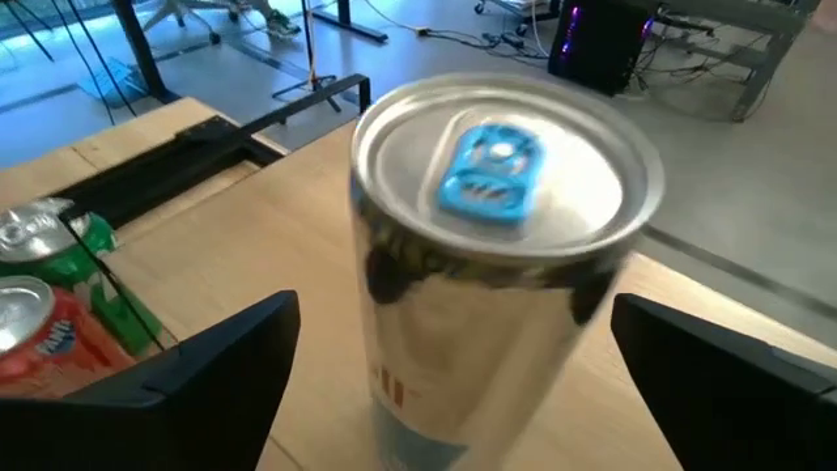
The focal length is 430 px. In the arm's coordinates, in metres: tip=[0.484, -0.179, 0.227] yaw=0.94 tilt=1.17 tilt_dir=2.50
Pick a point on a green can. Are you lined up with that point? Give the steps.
Green can: pixel (42, 254)
Where the gripper would land if lowered vertically: (449, 435)
Offset right in the picture ≈ -0.237 m
Offset up in the picture ≈ 0.104 m
Picture right, in the arm's axes = (cos(yaw), sin(yaw)) = (cos(0.94), sin(0.94)) = (0.590, 0.808)
Picture up, in the arm's axes = (-sin(yaw), cos(yaw)) = (-0.808, 0.590)
Move = offset right × picture right + offset up × picture up = -0.237 × (0.590, 0.808) + 0.104 × (-0.808, 0.590) = (-0.224, -0.130) m
New position = tip + move = (0.484, -0.179) + (-0.224, -0.130) = (0.260, -0.309) m
Length of the move = √((-0.224)² + (-0.130)²) = 0.259 m
Lined up (within 0.02 m)? 0.259 ≥ 0.02, so no
